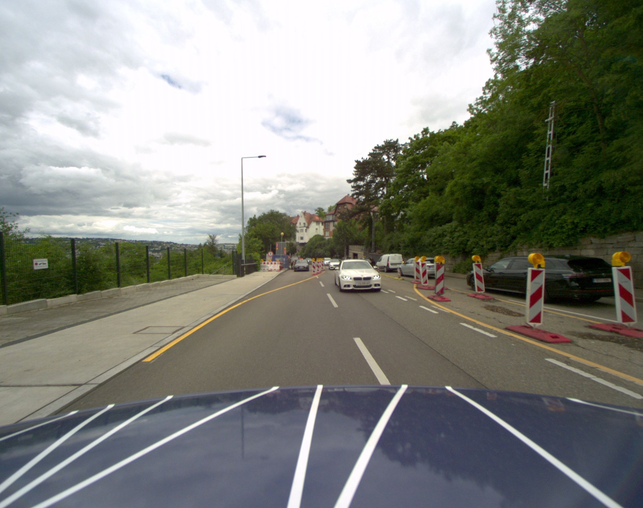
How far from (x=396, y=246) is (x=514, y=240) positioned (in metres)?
16.0

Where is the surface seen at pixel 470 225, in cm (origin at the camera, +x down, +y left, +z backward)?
(-201, -1064, -1791)

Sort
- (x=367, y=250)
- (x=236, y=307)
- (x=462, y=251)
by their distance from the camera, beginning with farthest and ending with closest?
(x=367, y=250) → (x=462, y=251) → (x=236, y=307)

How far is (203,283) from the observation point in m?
15.6

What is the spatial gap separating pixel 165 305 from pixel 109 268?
626cm

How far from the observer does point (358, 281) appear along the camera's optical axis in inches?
467

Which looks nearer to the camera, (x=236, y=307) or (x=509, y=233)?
(x=236, y=307)

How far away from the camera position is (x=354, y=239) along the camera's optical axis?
73.0 metres

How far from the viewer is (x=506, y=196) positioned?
1520 centimetres

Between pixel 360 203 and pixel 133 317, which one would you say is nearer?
pixel 133 317

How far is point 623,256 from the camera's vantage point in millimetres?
9141

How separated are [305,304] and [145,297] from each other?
6.95m

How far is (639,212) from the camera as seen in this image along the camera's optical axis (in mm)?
8674

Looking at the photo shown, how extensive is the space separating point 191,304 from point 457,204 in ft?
73.6

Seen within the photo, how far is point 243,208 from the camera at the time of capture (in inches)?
852

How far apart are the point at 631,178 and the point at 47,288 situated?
66.2 feet

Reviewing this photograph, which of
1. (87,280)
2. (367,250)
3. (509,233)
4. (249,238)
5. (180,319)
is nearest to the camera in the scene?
(180,319)

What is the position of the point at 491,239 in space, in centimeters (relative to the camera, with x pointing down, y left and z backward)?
(-90, -1078, -1596)

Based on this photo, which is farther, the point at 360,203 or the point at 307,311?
the point at 360,203

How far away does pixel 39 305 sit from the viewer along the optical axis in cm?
742

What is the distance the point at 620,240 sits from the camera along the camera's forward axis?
9.23 metres

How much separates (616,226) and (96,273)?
19.8 metres

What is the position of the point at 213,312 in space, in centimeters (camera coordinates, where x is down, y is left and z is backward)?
(185, 342, -787)
